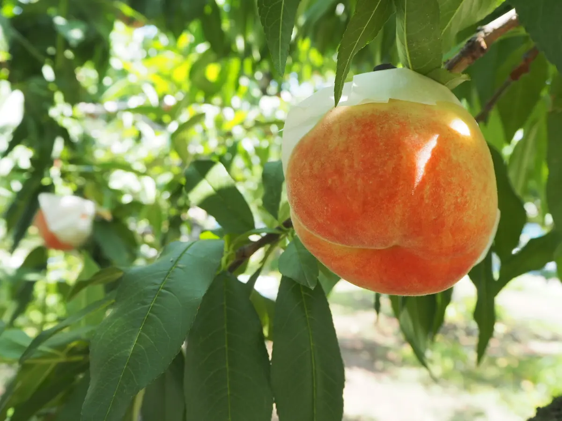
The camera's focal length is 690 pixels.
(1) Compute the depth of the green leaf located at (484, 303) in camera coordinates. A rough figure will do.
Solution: about 0.34 metres
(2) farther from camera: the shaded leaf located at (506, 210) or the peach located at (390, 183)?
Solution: the shaded leaf
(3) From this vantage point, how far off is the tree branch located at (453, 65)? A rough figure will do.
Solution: about 0.28 metres
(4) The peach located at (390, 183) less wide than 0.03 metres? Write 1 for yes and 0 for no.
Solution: 0
